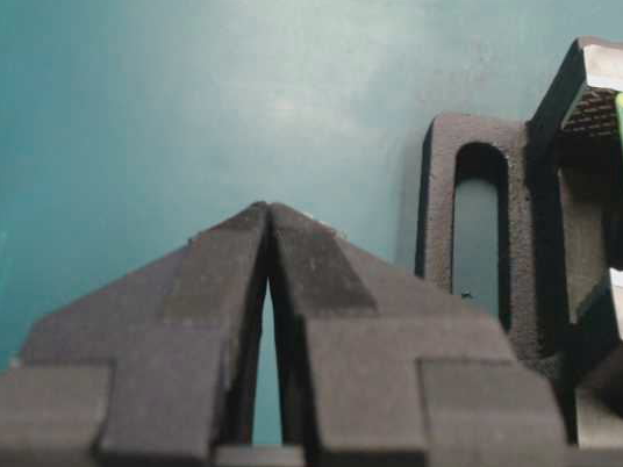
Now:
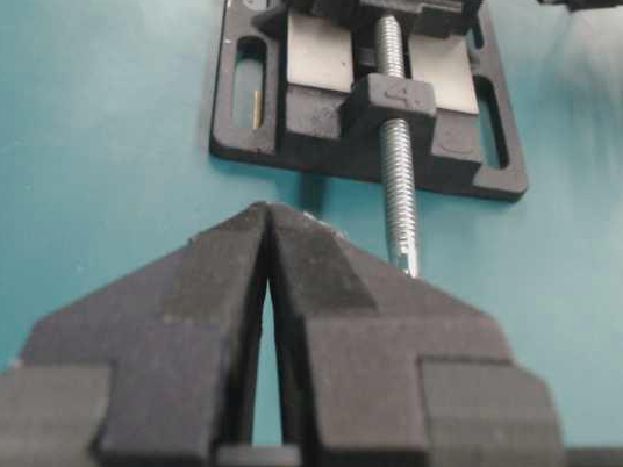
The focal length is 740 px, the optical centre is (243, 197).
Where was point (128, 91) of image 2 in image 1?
out of view
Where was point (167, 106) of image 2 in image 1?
out of view
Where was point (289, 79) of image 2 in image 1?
out of view
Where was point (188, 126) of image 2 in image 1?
out of view
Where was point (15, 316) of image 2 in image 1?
out of view
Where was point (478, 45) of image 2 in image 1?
out of view
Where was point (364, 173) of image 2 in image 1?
out of view
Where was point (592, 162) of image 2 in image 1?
out of view
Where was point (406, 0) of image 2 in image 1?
out of view
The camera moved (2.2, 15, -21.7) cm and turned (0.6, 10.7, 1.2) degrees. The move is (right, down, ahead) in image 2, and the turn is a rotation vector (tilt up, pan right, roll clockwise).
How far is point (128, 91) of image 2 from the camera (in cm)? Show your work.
Match in image 1: out of view, so can't triangulate
Depth ≈ 38.4 cm
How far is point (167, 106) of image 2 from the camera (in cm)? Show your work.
Match in image 1: out of view, so can't triangulate
Depth ≈ 38.3 cm
